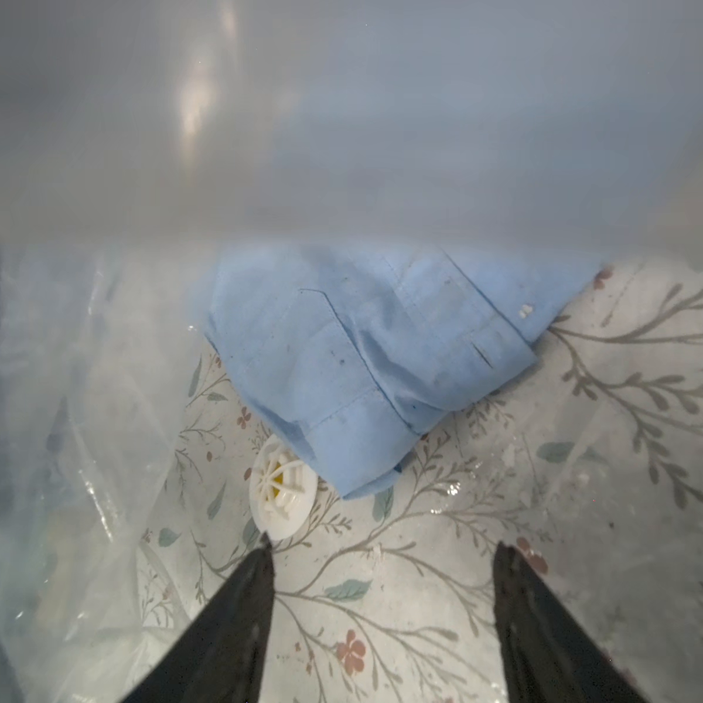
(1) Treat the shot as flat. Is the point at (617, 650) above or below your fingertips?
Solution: Below.
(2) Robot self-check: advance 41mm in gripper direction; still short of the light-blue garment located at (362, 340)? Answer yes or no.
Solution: Yes.
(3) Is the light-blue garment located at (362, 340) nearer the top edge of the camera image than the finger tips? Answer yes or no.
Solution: Yes.
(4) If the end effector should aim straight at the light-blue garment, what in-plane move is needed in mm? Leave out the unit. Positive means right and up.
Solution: (-12, 12)
